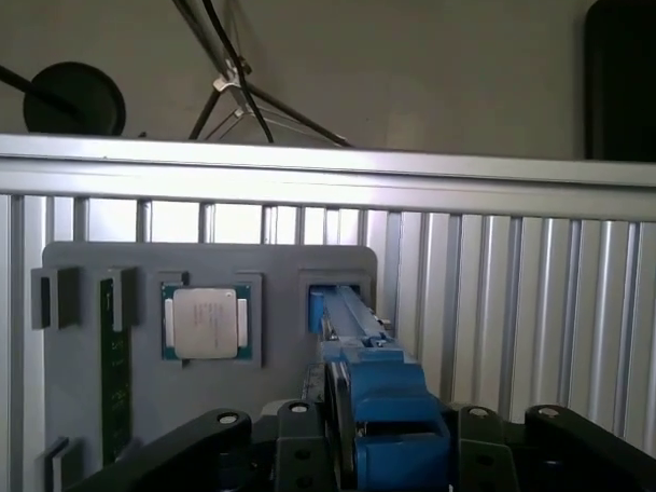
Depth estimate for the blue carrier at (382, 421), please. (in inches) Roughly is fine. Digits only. 4
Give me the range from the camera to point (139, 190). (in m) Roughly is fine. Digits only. 0.28
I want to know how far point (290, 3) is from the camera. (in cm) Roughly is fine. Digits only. 118
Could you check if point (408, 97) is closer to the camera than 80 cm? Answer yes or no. No
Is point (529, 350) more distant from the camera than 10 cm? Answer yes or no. Yes
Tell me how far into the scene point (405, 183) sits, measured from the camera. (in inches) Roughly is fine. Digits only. 11
